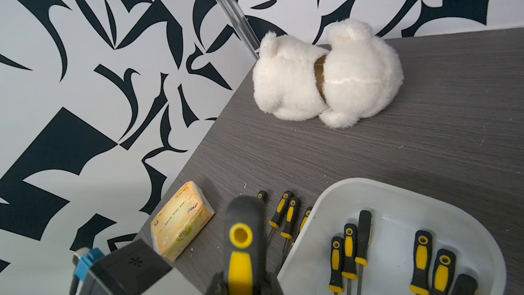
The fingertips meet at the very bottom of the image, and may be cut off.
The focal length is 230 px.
> In a straight line, how far is the black-and-yellow-handled steel file at (445,258) from the fingertips, in inches?
9.8 in
> Does reaching the plush toy mean moving the hand left or right?
right
> Would the hand remain short of the shallow white plastic storage box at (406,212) following a 3 in forward move along its axis?
yes
> Forward gap along the approach axis between gripper tips and the plush toy, in inches?
11.2 in
> Can you see if the shallow white plastic storage box is left of the fingertips?
no
> Looking through the wrist camera, do I go up or down to face the plush toy head-on?
up
